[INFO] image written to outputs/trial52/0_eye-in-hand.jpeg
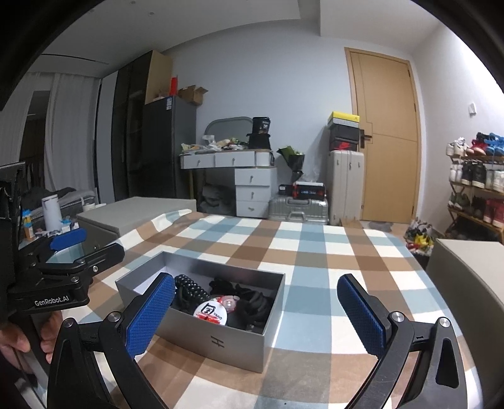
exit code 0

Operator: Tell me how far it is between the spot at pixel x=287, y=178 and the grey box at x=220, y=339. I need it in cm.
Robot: 203
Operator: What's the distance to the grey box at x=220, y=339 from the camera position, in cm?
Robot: 14
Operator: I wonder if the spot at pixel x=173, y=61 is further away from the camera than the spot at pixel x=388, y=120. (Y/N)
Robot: Y
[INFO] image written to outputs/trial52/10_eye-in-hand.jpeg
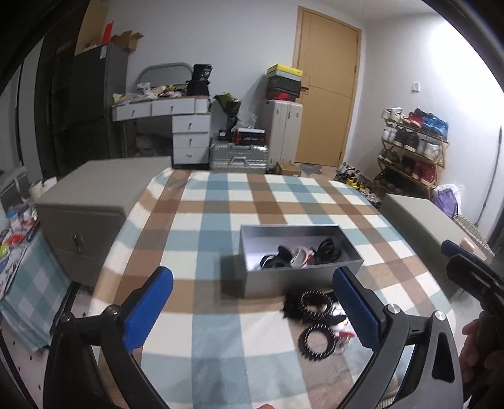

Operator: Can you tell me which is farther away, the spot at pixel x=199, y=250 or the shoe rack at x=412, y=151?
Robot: shoe rack at x=412, y=151
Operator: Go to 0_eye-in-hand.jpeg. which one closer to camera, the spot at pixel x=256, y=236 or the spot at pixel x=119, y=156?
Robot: spot at pixel x=256, y=236
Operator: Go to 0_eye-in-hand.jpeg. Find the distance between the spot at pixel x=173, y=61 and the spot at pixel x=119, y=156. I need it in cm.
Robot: 164
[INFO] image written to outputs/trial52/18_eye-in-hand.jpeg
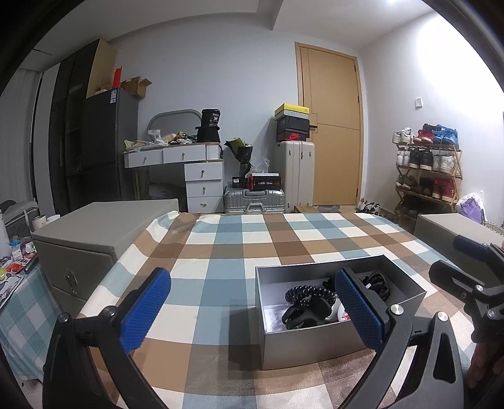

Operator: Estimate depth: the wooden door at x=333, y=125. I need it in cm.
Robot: 204
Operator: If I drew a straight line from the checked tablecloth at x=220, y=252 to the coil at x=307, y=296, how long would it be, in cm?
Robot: 22
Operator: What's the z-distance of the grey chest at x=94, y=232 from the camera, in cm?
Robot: 33
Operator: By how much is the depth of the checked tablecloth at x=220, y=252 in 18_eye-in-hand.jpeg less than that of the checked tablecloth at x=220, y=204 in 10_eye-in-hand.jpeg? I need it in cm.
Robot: 10
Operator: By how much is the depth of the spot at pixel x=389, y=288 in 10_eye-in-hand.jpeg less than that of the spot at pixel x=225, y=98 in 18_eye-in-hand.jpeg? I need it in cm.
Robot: 156
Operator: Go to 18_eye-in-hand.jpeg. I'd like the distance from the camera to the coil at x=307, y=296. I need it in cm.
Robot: 19
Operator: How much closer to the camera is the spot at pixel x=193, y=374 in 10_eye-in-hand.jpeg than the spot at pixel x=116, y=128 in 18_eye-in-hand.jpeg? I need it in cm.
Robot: 122
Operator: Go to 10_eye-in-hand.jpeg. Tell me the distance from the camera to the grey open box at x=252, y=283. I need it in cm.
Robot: 24
